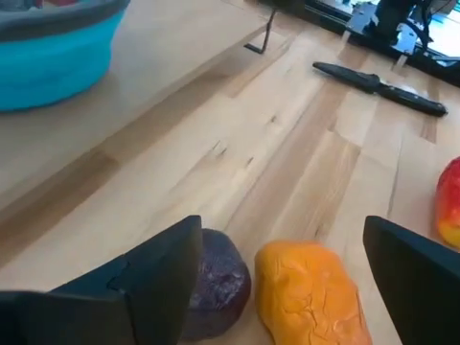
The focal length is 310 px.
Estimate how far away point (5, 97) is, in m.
0.19
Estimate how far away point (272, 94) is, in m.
0.39
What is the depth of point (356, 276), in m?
0.24
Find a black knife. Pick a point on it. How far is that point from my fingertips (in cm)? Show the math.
Where the fingertips would meet: pixel (289, 230), depth: about 11.0 cm
Black knife: pixel (366, 81), depth: about 44.4 cm
Forward = object depth - fingertip depth = 44.4 - 11.0 = 33.4 cm
Right of the fingertips: about 14.2 cm
Down from the fingertips: about -15.4 cm
Distance = sqrt(forward^2 + right^2 + down^2) = sqrt(33.4^2 + 14.2^2 + (-15.4)^2) = 39.4 cm
